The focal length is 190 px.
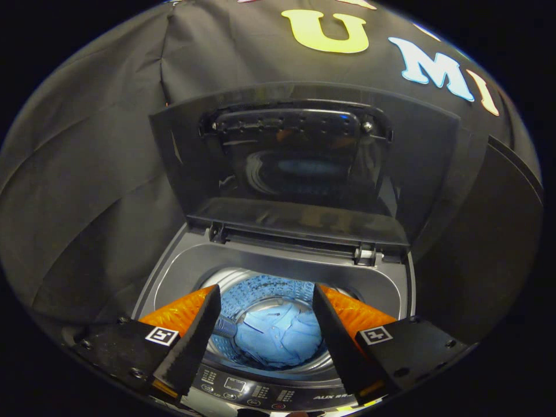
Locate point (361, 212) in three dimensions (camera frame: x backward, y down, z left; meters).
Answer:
(-0.201, 0.005, -0.095)

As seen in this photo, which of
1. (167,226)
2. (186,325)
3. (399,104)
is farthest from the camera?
(167,226)

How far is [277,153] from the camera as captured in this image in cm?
17.9

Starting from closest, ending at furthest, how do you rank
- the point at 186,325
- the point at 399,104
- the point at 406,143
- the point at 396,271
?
the point at 186,325 → the point at 399,104 → the point at 406,143 → the point at 396,271

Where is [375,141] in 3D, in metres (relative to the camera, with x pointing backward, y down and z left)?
(-0.145, -0.070, -0.088)

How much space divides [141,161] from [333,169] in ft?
1.946

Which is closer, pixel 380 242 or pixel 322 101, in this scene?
pixel 322 101

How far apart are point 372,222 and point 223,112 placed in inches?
8.37

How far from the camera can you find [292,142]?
0.166 meters

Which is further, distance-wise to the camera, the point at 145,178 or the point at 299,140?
the point at 145,178

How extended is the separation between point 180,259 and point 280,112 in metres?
0.263

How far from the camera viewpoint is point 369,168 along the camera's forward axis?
0.164 metres

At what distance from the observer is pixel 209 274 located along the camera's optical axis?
28.2 cm

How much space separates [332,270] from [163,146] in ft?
0.975

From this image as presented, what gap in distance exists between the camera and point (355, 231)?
0.720ft

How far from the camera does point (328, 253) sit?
0.794 feet

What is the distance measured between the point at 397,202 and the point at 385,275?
109mm

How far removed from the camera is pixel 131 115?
1.271ft

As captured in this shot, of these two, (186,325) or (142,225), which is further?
(142,225)

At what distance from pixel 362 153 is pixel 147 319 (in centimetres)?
21.9

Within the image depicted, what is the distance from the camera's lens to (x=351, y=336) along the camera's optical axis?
69 mm

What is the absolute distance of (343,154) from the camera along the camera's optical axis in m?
0.163

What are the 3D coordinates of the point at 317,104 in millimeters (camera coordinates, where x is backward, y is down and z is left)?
(-139, -104, -35)
